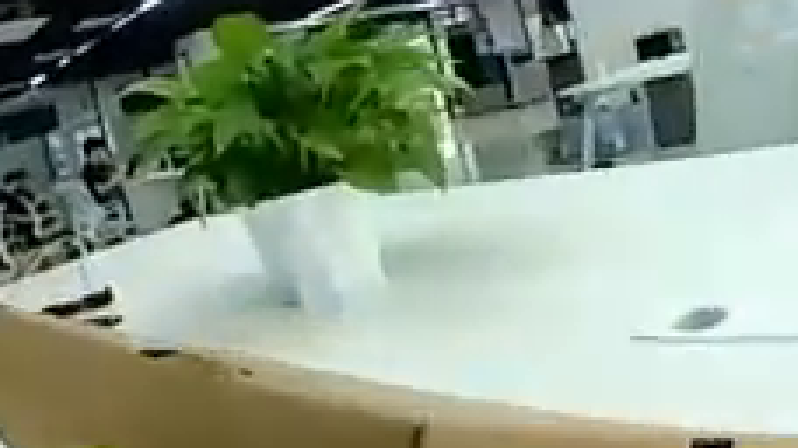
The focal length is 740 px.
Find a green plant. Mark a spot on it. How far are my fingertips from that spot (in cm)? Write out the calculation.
Where the fingertips would meet: at (443, 443), depth ≈ 12.8 cm
Green plant: at (278, 113), depth ≈ 75.4 cm
Ahead = object depth - fingertip depth = 75.4 - 12.8 = 62.6 cm
Right of the fingertips ≈ -11.9 cm
Down from the fingertips ≈ -8.5 cm
Total distance = √(ahead² + right² + down²) = √(62.6² + (-11.9)² + (-8.5)²) = 64.3 cm
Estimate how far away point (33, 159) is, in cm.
547.6
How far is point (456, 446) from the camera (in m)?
0.081
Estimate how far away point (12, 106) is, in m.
5.482
